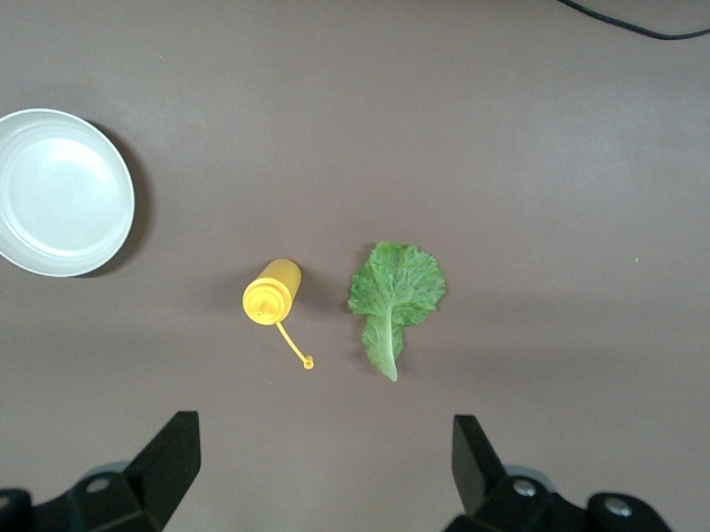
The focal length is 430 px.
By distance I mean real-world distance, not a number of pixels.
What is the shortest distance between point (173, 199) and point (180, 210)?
0.052 feet

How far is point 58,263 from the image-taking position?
0.54m

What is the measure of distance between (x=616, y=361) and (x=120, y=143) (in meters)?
0.71

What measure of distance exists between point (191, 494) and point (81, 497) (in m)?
0.60

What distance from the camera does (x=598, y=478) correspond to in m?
0.61

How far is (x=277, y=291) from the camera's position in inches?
16.38

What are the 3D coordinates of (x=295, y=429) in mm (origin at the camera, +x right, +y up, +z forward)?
(-82, -227, 597)

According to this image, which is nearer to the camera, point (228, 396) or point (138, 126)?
point (138, 126)

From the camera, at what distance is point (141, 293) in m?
0.56

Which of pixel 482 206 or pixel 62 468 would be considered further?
pixel 62 468

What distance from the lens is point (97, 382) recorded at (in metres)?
0.58

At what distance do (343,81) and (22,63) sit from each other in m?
0.38

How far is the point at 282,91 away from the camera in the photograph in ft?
1.71

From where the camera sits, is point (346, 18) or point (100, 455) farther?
point (100, 455)

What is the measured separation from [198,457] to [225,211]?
433 mm

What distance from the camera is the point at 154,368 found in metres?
0.58

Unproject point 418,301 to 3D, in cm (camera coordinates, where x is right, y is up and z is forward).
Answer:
(8.1, -4.5, 55.0)

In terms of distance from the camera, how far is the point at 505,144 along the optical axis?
1.754 feet

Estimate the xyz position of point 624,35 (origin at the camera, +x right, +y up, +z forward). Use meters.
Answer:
(0.325, 0.279, 0.514)

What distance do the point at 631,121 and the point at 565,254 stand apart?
0.18 meters

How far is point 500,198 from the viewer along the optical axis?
0.55 metres
